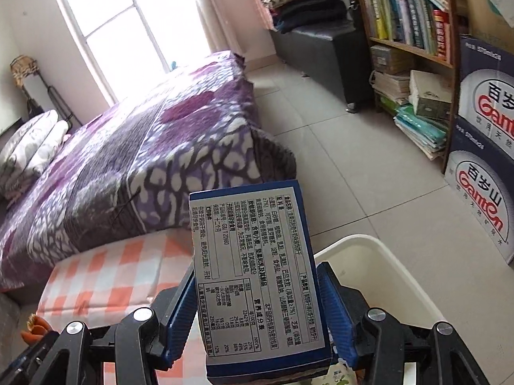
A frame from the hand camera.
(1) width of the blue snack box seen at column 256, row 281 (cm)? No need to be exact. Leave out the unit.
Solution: 5
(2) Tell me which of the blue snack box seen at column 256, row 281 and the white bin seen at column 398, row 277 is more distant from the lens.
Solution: white bin
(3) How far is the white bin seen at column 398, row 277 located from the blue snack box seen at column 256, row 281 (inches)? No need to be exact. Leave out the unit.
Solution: 10
